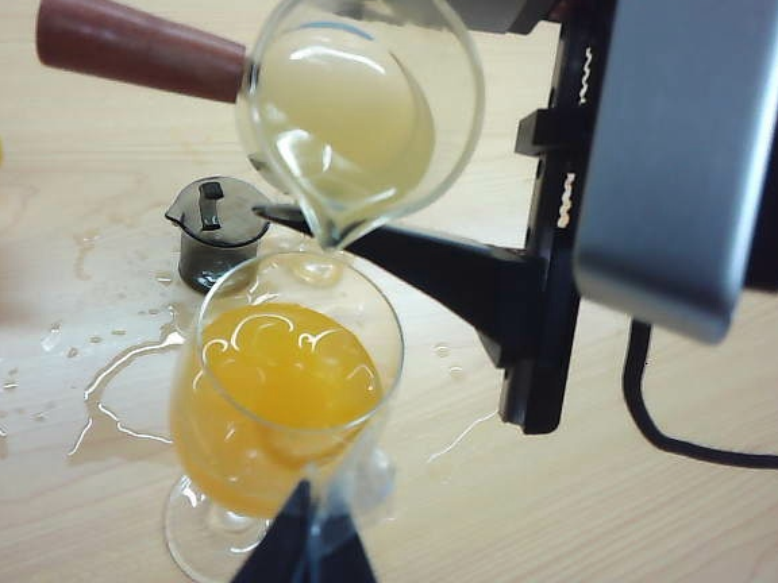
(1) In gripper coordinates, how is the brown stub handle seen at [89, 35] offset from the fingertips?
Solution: 5.6 cm left, then 5.6 cm up, then 8.0 cm forward.
